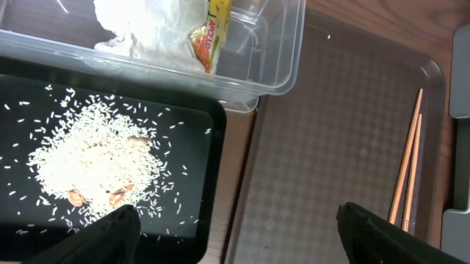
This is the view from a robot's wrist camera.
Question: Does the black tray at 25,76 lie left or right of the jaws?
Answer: Left, I think.

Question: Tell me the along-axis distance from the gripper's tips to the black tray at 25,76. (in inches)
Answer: Something like 7.6 in.

